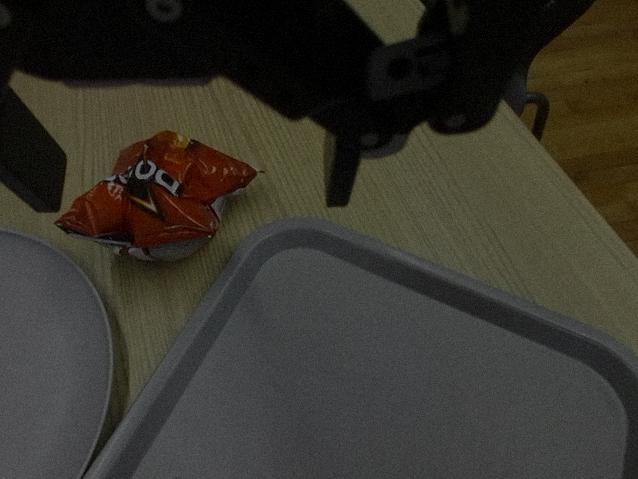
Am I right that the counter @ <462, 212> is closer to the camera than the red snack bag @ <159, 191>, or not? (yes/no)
No.
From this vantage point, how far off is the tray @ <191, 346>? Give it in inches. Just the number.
12.6
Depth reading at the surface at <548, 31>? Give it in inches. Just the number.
33.1
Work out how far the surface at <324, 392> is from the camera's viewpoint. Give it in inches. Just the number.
12.7
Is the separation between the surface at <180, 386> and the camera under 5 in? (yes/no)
No.
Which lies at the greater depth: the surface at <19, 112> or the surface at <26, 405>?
surface at <26, 405>
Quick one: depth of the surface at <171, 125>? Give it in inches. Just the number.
17.9
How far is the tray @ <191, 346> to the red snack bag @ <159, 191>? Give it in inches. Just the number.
4.1
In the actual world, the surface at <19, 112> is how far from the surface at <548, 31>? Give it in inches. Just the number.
35.6
